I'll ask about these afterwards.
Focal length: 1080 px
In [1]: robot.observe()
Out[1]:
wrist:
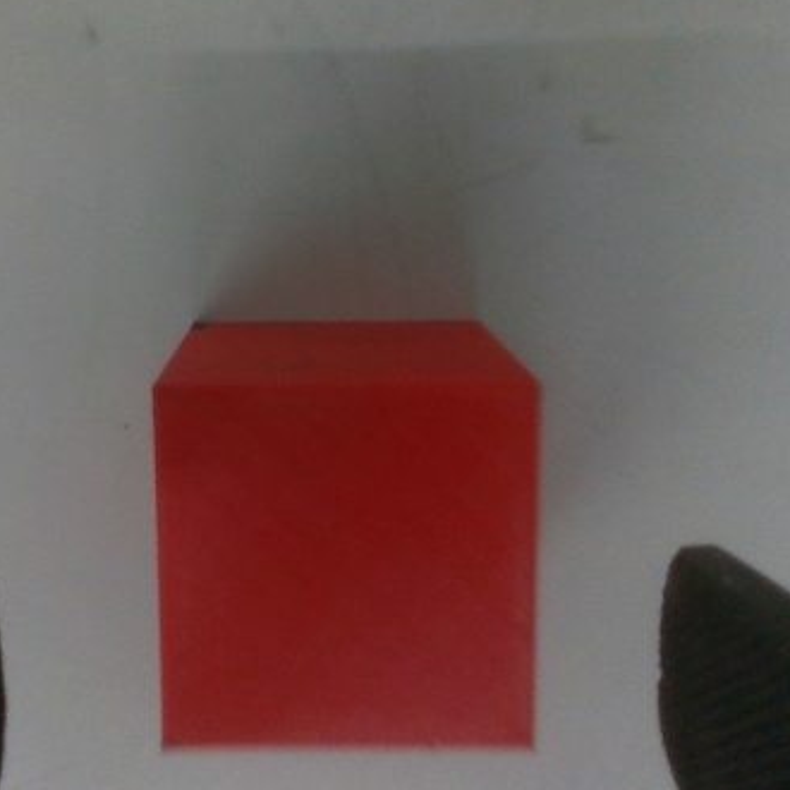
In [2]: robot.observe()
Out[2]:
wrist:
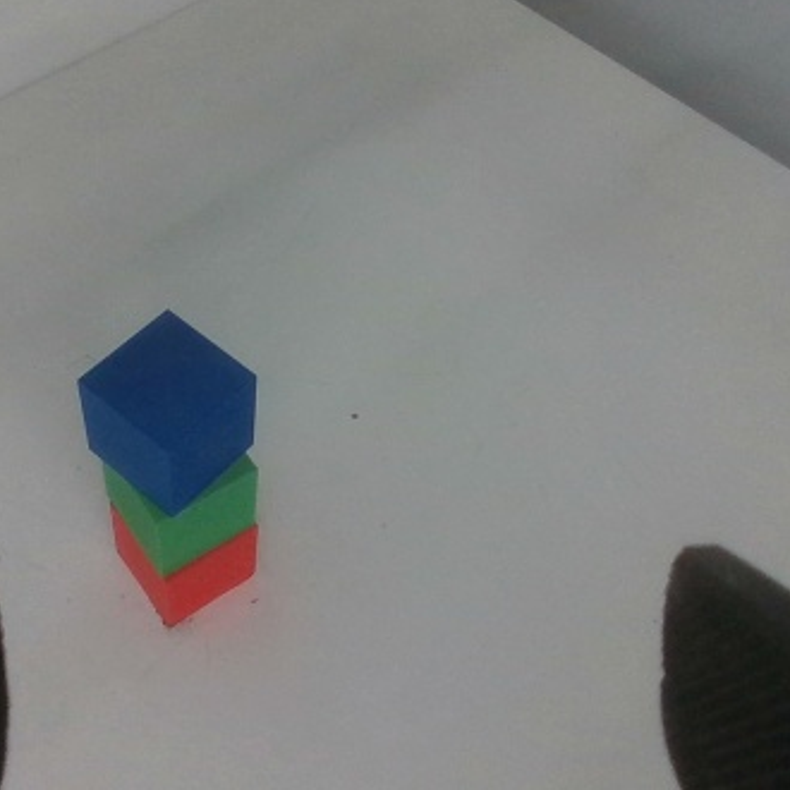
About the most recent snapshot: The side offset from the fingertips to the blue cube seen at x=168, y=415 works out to 2 inches left.
